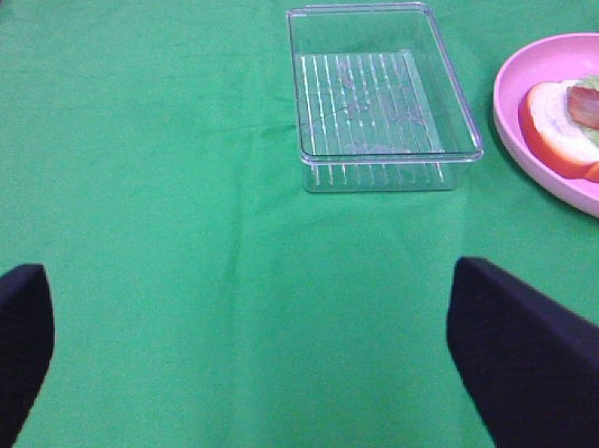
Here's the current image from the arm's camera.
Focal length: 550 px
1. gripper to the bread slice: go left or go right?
right
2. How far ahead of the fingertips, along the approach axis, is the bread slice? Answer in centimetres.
31.4 centimetres
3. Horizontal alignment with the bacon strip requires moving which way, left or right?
right
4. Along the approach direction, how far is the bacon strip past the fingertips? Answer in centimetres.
33.5 centimetres
